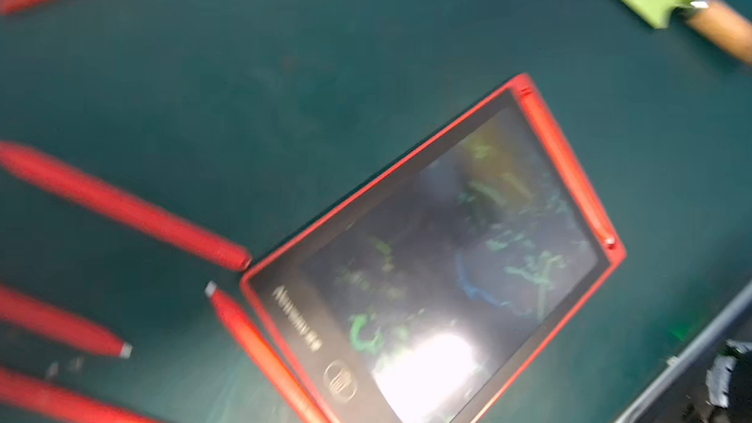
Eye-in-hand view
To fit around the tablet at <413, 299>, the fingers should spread 14 cm.
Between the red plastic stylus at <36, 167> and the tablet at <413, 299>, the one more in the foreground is the red plastic stylus.
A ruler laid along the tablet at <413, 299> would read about 23 cm.
